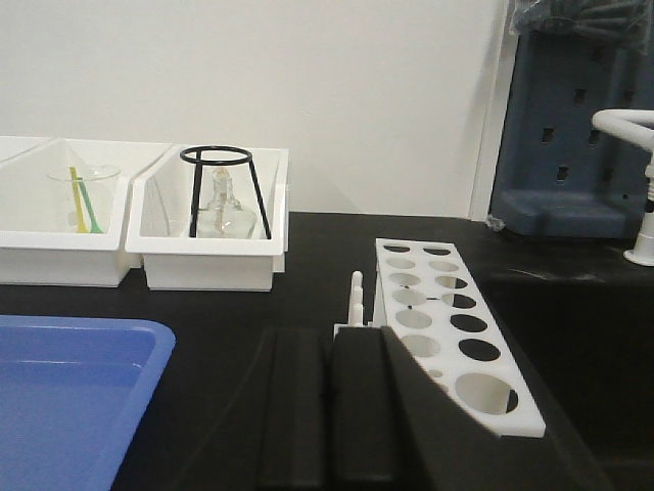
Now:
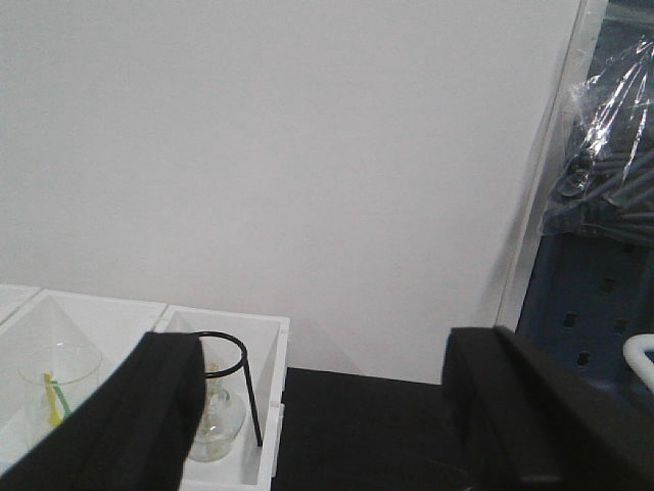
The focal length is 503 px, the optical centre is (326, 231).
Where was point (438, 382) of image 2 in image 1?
[431, 213]
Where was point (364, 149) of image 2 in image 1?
out of view
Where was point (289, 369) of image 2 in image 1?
[293, 212]
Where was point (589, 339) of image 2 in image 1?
[566, 152]
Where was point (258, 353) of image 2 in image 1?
[261, 182]
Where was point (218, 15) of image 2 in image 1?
out of view
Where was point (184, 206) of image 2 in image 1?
[179, 54]
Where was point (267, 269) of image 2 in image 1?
[263, 113]
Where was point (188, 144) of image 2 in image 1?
out of view
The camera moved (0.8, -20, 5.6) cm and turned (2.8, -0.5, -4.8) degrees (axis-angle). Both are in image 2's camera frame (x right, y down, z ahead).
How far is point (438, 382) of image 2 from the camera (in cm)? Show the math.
In image 1: (431, 213)
Lens distortion: small
Without the rotation = (431, 213) rotated by (-2.8, 0.5, 4.8) degrees = (436, 247)
Disparity in y = 247 - 382 = -135 px
Pixels from centre = 247 - 231 = 16 px
Depth = (focal length × move down - pixels from centre × move ahead) / disparity = (503 × (-20) - 16 × 5.6) / (-135) = (-10060 - 89.6) / (-135) = -10149.6 / (-135) = 75.2 cm
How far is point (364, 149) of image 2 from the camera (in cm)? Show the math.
In image 1: out of view, so can't triangulate
Depth by eye ≈ 65.4 cm
